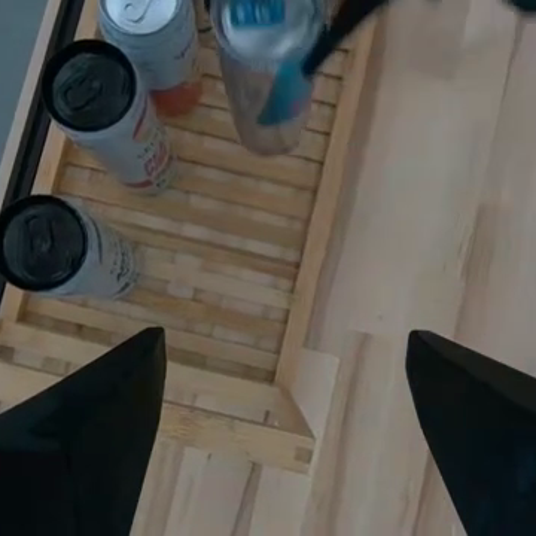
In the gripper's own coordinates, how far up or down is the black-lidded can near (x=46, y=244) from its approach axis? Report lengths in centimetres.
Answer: Go 2.1 cm down.
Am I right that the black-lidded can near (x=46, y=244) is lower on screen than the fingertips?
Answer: No.
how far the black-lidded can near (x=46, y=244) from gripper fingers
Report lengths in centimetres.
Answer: It's 20.2 cm.
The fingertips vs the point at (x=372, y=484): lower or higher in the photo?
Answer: The fingertips are higher in the photo.
